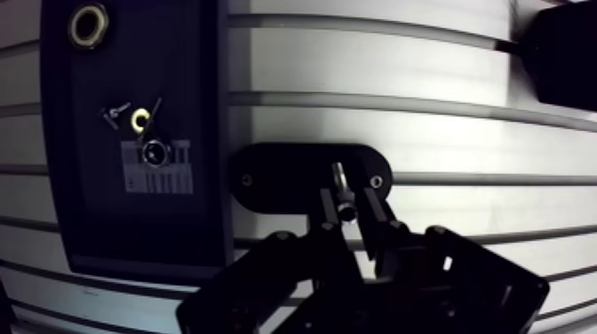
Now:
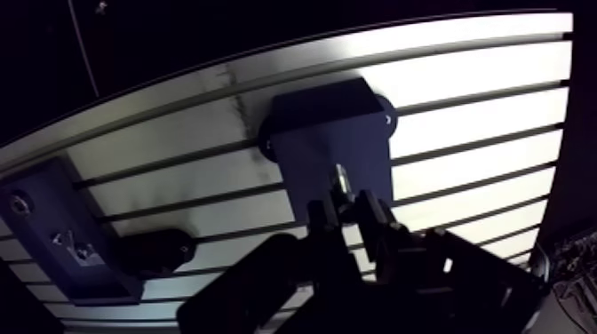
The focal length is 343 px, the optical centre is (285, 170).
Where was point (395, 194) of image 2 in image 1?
[593, 169]
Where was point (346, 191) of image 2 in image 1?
moved
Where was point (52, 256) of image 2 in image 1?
[75, 158]
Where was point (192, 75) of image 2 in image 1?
out of view
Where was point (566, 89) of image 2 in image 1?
out of view
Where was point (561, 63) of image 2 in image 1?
out of view
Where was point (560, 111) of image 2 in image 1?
out of view
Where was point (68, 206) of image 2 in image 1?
[220, 23]
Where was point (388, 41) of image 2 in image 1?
out of view
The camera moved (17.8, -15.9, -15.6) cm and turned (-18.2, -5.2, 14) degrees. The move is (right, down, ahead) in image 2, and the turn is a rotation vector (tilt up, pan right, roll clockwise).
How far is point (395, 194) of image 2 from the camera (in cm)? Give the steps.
In image 1: (593, 169)
Lens distortion: too large to triangulate
Depth: about 32.7 cm
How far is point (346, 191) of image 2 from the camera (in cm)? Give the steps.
In image 1: it moved, so can't triangulate
Depth: about 18.6 cm
